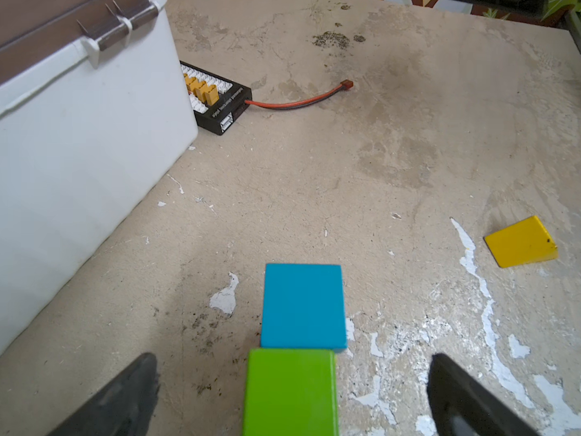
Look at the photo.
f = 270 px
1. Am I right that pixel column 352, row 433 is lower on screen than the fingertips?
yes
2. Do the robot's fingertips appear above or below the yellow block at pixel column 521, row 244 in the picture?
below
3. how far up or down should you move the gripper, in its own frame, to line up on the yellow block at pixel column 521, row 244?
37 millimeters down
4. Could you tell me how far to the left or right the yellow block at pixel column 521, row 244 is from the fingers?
197 millimeters right
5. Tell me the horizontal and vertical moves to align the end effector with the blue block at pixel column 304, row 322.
5 millimeters right and 12 millimeters up
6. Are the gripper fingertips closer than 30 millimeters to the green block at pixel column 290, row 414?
yes
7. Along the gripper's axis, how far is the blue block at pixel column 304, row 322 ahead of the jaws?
10 millimeters
